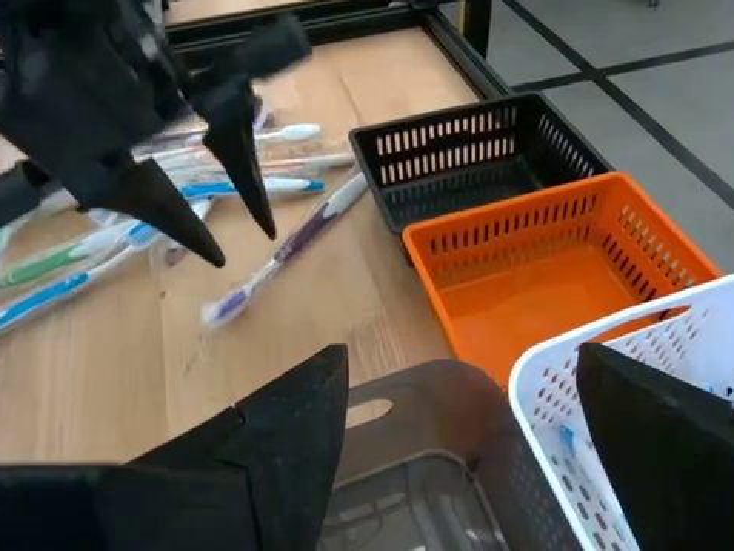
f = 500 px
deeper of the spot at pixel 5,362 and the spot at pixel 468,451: the spot at pixel 5,362
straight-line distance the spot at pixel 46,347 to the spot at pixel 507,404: 292 mm
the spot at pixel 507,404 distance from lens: 190 mm
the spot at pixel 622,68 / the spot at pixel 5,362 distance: 2376 mm
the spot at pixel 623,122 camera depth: 1810 mm
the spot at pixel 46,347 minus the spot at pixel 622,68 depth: -1720 mm
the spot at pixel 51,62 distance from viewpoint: 190 mm
